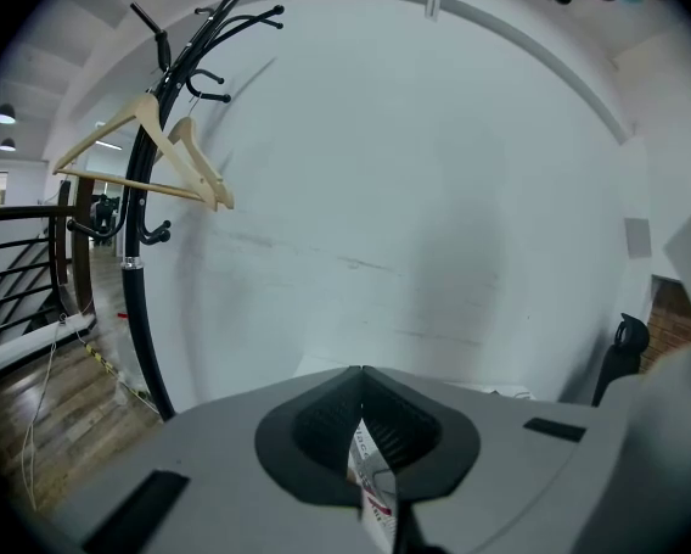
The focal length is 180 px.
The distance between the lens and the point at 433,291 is 43.1 centimeters.
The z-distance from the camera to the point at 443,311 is 43.7 centimeters.
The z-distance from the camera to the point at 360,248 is 43.0 centimeters.
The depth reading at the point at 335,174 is 40.5 centimeters.
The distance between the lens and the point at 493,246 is 39.7 centimeters.
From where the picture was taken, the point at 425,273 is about 42.5 centimeters away.
